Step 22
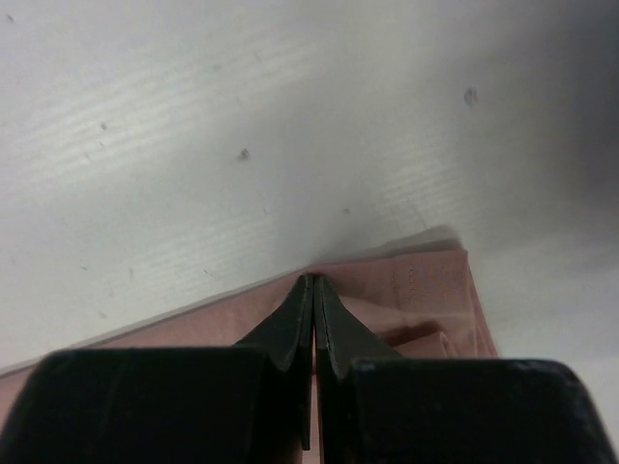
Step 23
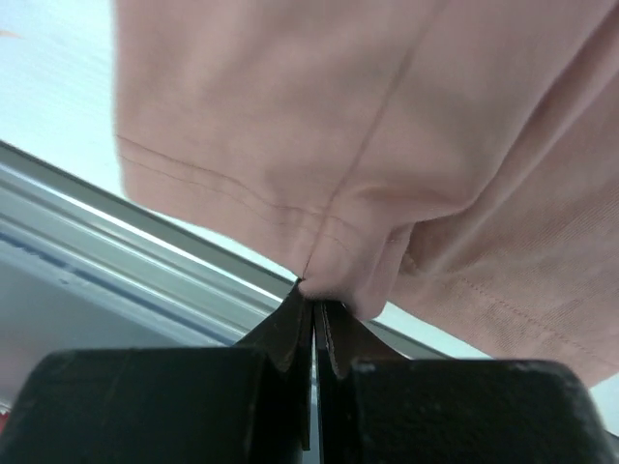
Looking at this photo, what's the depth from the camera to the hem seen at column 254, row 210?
approx. 148 mm
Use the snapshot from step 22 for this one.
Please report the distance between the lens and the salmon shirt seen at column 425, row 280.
approx. 144 mm
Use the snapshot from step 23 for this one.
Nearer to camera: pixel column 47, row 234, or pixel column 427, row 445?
pixel column 427, row 445
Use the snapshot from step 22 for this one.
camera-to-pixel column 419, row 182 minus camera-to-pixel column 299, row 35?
approx. 20 mm
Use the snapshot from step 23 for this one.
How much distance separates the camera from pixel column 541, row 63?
approx. 90 mm
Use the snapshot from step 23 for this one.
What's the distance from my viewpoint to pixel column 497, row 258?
approx. 135 mm
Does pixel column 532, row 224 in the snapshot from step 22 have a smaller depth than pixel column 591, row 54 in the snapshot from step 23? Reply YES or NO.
NO
